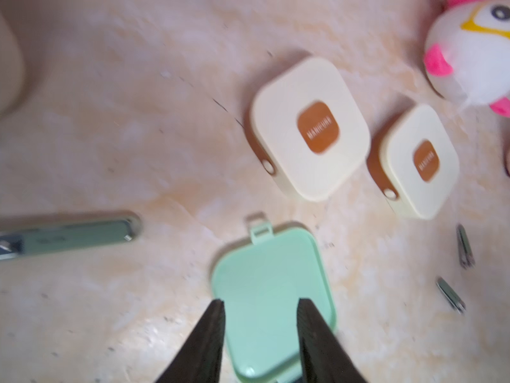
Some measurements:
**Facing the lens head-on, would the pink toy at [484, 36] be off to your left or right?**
Left.

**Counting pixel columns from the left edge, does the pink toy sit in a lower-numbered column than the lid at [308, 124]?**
No.

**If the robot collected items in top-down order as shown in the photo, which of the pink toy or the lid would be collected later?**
The lid.

